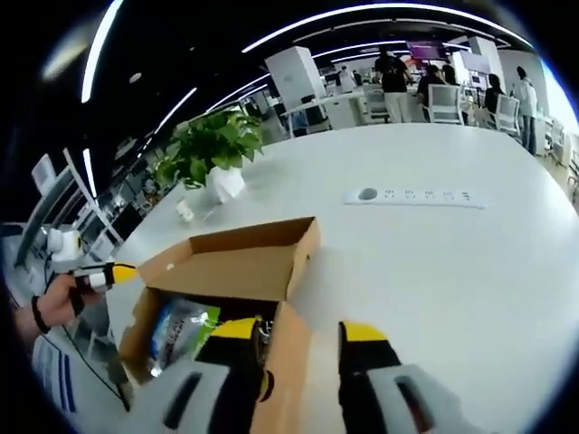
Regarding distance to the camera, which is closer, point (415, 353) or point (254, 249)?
point (415, 353)

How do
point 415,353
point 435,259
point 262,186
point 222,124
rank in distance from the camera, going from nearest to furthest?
point 415,353 < point 435,259 < point 222,124 < point 262,186

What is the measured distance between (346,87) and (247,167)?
486.9cm

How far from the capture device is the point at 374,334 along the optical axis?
8.5 cm

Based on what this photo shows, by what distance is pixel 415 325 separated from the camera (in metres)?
0.167

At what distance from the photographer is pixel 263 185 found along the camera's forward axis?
588 millimetres

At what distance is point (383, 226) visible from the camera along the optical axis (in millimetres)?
293

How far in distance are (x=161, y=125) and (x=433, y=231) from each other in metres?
6.415

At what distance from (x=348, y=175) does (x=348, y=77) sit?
5.440 meters

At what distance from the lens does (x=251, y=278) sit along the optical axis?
0.210m

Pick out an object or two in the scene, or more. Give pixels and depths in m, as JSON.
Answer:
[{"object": "box", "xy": [288, 348], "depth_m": 0.143}]

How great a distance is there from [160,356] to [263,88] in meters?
6.252

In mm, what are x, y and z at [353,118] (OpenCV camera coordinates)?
(842, -1748, 2454)

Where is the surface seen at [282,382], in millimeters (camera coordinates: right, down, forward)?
(-13, 127, 124)

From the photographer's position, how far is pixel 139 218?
75.34 inches

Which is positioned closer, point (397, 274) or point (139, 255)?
point (397, 274)

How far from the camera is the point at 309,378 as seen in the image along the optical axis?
0.166 meters

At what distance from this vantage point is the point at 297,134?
3.693m
